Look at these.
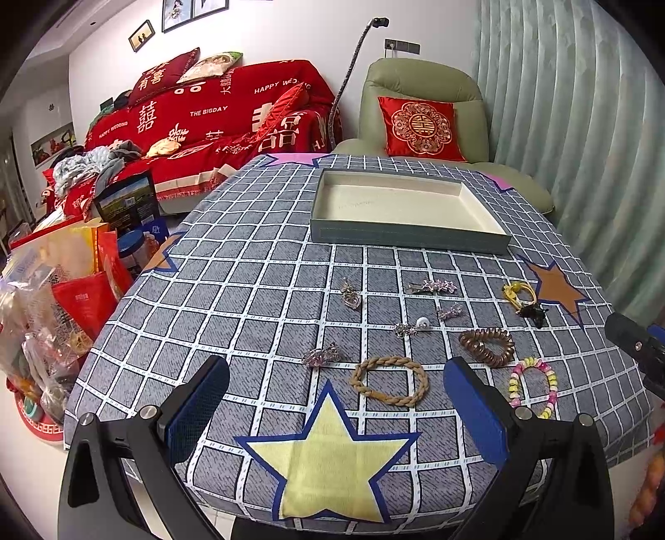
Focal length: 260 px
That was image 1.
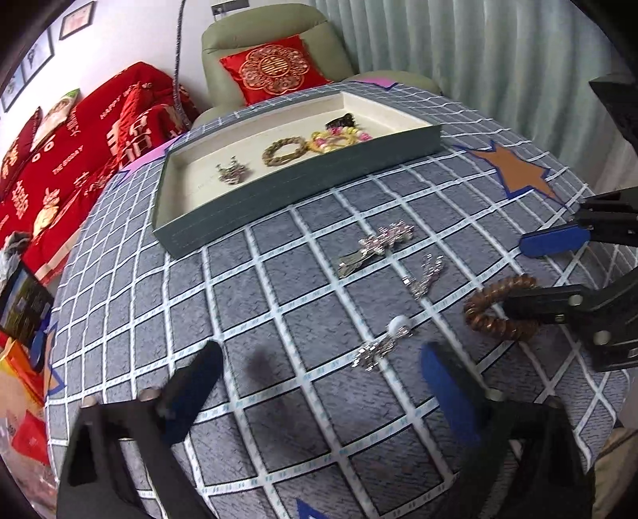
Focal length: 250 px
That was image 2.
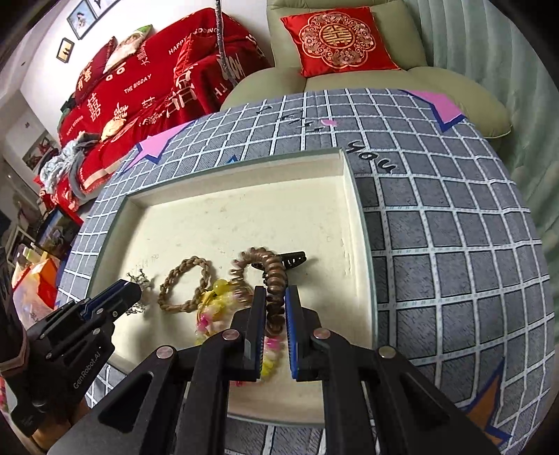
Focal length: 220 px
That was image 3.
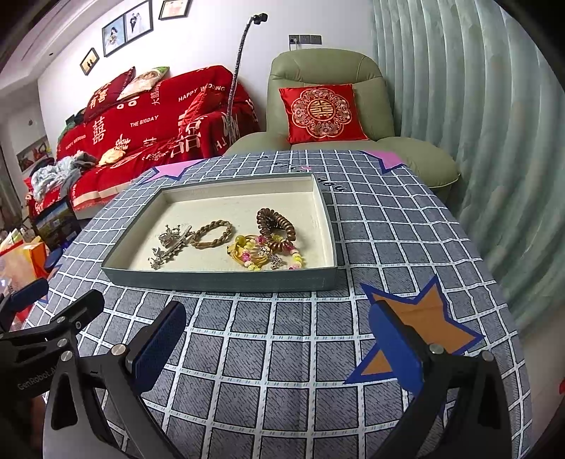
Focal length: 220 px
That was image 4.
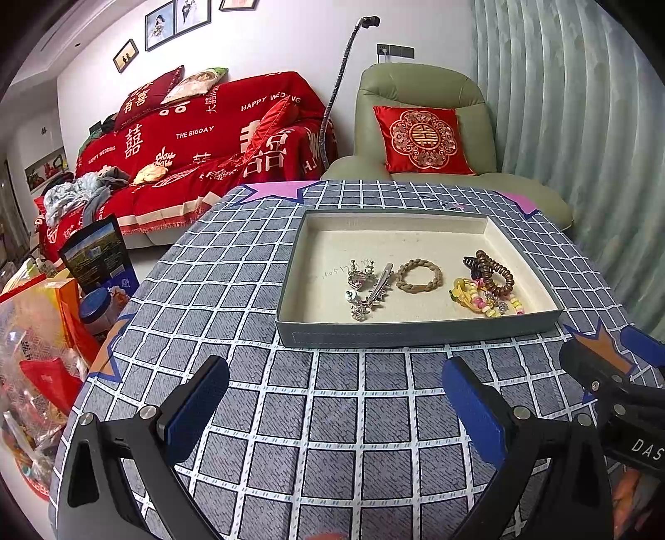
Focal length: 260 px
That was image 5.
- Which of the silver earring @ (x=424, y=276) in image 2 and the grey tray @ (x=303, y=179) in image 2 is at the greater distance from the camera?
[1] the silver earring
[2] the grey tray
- 2
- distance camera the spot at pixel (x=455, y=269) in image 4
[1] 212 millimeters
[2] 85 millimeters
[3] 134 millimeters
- 1
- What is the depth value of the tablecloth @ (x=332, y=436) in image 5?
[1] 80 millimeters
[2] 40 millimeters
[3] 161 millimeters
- 3
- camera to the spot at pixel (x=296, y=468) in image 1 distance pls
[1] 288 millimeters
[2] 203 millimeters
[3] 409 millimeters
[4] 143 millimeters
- 4
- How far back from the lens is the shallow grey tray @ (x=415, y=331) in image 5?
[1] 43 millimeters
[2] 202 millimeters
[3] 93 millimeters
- 2
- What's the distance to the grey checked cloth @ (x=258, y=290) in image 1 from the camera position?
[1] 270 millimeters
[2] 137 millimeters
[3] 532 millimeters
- 1
